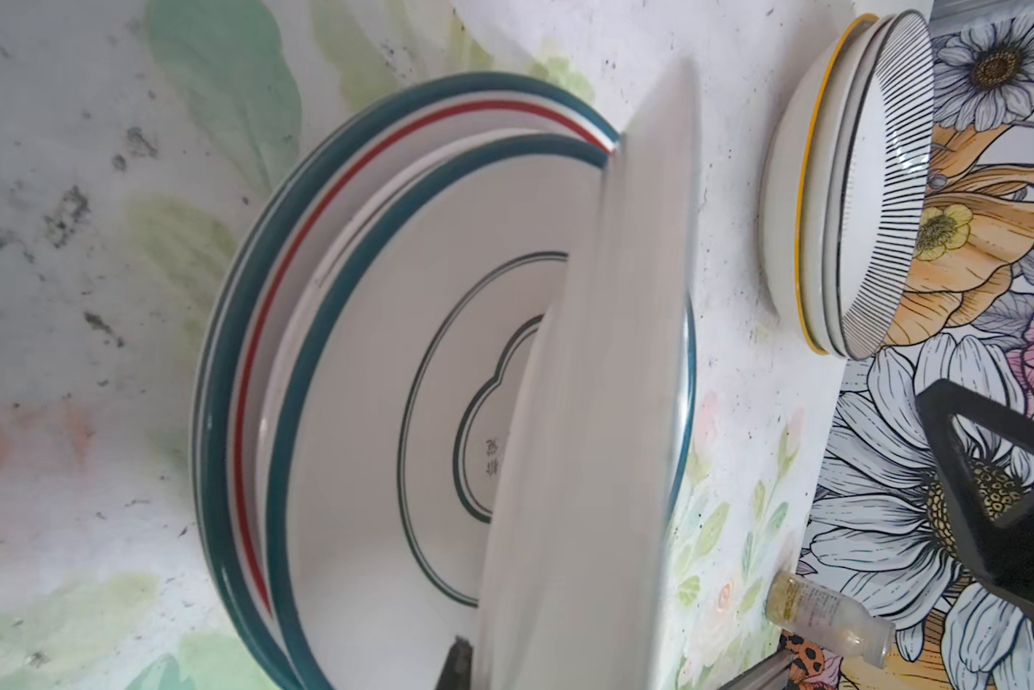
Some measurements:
Query: Distance of the small bottle from the lens in cm? Number only.
Result: 46.4
Query: How wide does the small bottle measure in cm? Number only.
Result: 4.7
